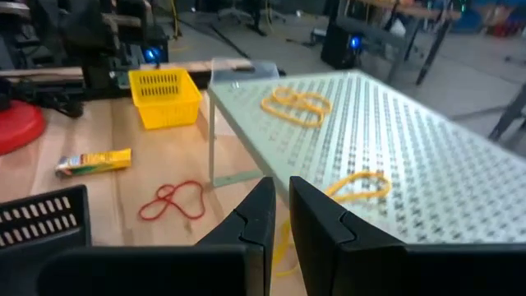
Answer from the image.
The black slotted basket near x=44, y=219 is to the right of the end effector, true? No
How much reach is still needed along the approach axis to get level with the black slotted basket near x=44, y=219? Looks like 0.138 m.
